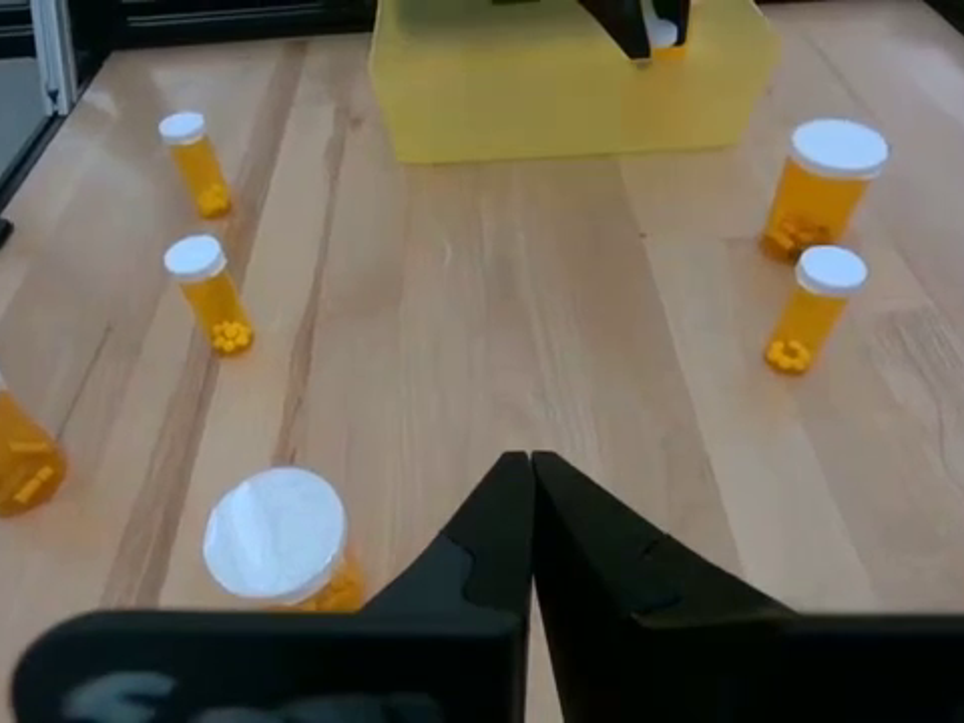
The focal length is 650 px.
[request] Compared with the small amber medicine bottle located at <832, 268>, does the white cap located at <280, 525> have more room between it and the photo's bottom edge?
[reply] no
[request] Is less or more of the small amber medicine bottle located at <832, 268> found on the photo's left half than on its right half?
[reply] less
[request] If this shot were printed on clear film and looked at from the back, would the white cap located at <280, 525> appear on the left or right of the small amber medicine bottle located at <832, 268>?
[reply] right
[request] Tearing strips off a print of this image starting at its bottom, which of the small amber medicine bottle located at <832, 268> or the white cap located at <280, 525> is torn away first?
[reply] the white cap
